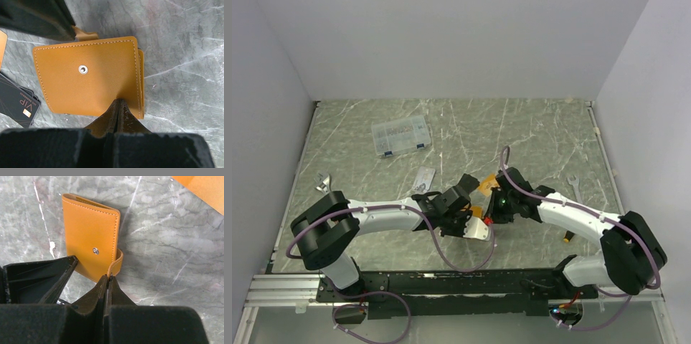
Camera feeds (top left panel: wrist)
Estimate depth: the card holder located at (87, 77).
14.4 cm

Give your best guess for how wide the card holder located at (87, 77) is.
10.6 cm

